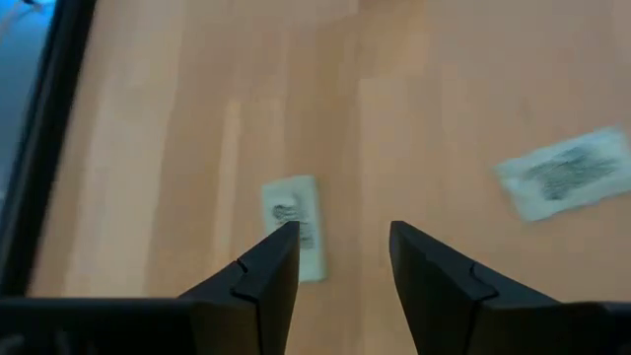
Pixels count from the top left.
In camera coordinates, point (447, 38) has a depth of 0.203 meters.
The packet near (307, 202) lies at roughly 0.198 meters from the camera.
In this photo, of point (130, 280) and point (141, 70), the more distant one is point (141, 70).
Along the camera's viewing axis, point (464, 26) is 0.202 meters out.
